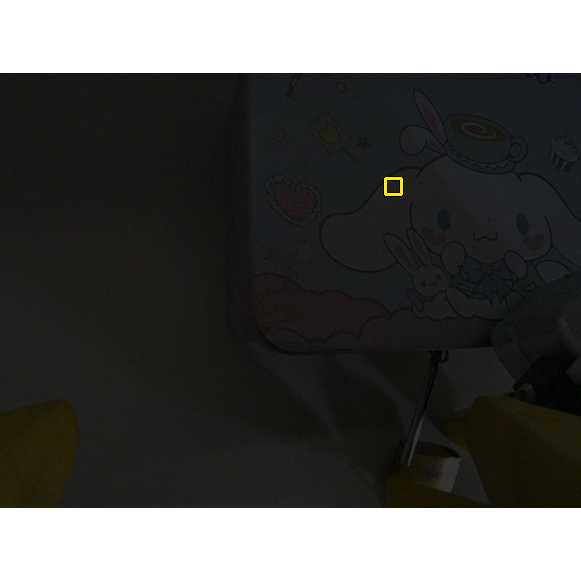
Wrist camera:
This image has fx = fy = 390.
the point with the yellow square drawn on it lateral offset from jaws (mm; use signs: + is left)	-44
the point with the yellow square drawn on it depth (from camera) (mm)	138
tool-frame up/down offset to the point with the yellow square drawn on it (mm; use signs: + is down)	-40
